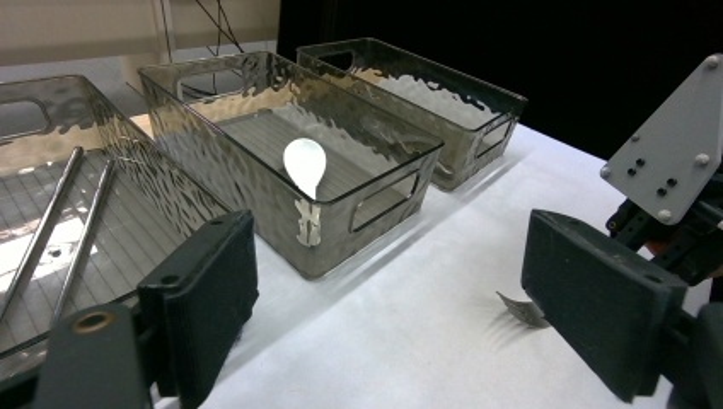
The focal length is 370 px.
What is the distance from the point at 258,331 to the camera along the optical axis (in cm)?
23.9

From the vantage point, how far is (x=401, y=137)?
0.35 metres

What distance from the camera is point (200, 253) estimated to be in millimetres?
77

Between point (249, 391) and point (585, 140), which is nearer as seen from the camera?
point (249, 391)

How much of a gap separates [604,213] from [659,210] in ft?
0.75

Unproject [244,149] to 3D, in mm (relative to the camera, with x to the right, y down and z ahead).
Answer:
(-82, -40, 265)

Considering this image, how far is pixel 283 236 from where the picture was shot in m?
0.28

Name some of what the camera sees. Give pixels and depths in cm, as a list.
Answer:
- spoon (304, 164): 36.5 cm

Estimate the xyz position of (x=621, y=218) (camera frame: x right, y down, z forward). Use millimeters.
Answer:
(200, 11, 279)

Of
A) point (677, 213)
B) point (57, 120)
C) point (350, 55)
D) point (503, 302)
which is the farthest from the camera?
point (350, 55)

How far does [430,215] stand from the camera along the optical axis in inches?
14.37

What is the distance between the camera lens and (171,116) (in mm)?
334

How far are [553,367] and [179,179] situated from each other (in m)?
0.28

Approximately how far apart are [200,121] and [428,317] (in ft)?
0.77

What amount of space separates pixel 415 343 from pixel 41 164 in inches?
14.15

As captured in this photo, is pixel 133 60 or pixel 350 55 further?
pixel 133 60

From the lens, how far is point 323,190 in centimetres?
36.6

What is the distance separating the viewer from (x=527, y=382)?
239mm
